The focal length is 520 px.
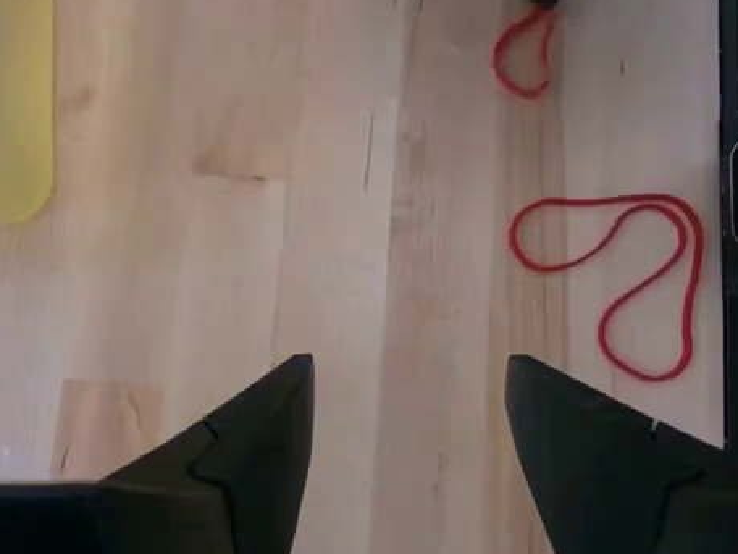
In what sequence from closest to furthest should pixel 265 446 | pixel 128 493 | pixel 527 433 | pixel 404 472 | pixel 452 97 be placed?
pixel 128 493
pixel 265 446
pixel 527 433
pixel 404 472
pixel 452 97

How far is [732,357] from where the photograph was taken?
0.212m

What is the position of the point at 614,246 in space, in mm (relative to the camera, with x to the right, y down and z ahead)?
(104, -13, 221)

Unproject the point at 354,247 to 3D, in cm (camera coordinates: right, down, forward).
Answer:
(-0.6, -1.2, 22.3)

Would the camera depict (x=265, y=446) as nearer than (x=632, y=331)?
Yes

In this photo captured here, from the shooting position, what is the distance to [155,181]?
229 mm

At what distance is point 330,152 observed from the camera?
0.230 metres

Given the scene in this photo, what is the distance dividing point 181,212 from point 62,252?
0.180 feet

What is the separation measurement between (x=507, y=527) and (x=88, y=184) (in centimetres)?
22.9

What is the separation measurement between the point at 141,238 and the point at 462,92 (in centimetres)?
15.4

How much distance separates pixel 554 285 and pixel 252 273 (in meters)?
0.127

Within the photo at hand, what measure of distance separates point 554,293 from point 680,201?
6.7cm

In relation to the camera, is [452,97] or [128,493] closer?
[128,493]

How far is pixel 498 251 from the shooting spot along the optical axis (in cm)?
22.2

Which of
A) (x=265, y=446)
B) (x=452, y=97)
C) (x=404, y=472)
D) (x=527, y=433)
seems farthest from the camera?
(x=452, y=97)

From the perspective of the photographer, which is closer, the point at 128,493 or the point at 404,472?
the point at 128,493

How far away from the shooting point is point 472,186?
0.742 ft

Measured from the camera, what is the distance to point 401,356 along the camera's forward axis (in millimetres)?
216

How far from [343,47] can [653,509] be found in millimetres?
224

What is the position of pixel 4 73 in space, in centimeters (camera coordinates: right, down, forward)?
(-13.9, -7.7, 19.7)

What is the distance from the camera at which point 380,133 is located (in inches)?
9.07

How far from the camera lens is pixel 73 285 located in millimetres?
223

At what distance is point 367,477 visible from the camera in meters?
0.209
